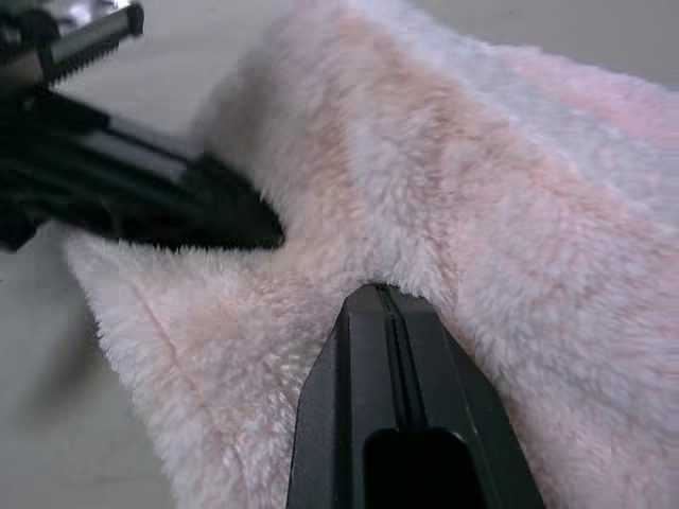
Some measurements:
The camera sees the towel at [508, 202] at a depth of 83 mm.
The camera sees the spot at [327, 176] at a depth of 100 mm.
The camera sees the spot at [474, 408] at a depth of 61 mm.
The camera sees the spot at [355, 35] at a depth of 101 mm.
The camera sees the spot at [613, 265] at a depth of 72 mm.
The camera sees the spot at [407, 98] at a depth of 93 mm.
